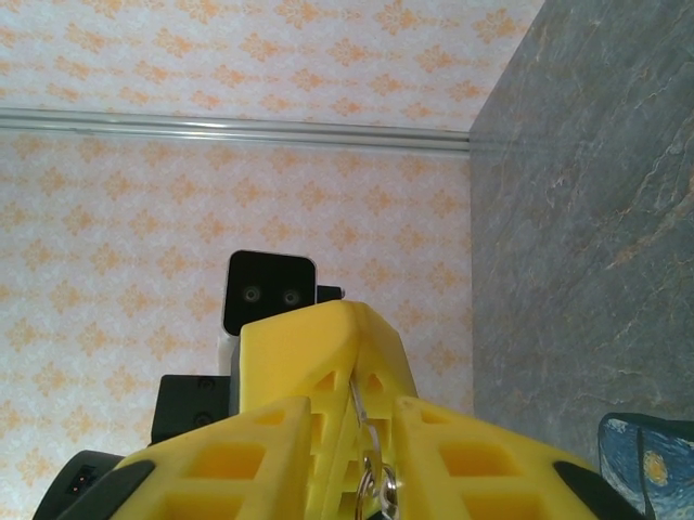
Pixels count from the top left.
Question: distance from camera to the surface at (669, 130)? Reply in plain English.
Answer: The surface at (669, 130) has a depth from the camera of 27.4 cm.

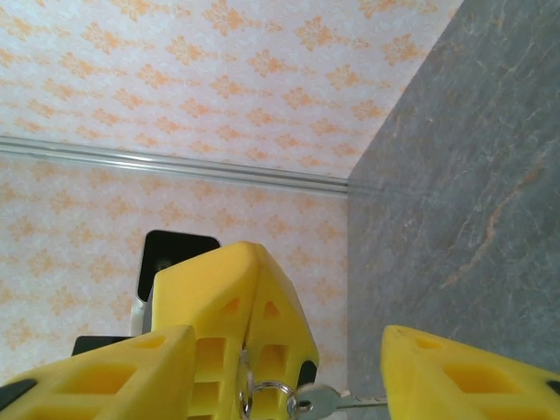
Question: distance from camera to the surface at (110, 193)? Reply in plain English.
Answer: The surface at (110, 193) has a depth from the camera of 84.0 cm.

